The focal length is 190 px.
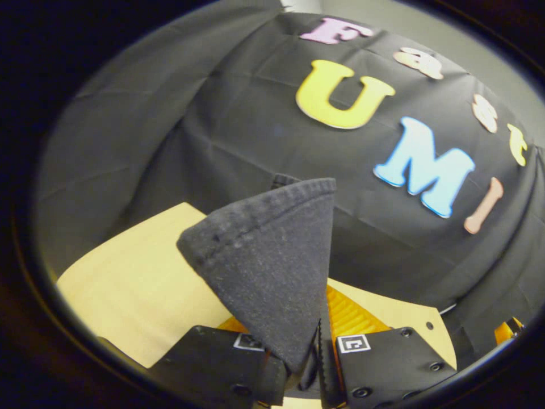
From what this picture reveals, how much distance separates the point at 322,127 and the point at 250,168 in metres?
0.34

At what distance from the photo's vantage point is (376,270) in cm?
62.0

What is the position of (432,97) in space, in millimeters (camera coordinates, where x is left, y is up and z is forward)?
(-647, 541, 396)

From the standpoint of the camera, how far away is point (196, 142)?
32.73 inches

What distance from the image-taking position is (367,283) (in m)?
0.65

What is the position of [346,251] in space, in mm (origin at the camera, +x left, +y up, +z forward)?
(-289, -216, 655)

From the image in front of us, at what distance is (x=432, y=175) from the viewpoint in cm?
47.1

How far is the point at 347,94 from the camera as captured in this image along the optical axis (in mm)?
555

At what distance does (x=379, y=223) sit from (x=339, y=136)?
402 millimetres

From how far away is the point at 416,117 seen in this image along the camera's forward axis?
17.79 inches

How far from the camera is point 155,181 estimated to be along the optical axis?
37.05 inches

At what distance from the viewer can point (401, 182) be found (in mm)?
527

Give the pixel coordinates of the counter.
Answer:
(131, 289)

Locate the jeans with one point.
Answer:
[271,267]

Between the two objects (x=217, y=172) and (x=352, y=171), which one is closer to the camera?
(x=352, y=171)

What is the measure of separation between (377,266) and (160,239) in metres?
0.79

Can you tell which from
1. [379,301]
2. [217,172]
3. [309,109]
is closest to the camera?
[379,301]

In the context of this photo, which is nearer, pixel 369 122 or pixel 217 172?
pixel 369 122

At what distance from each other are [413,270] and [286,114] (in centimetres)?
92.7
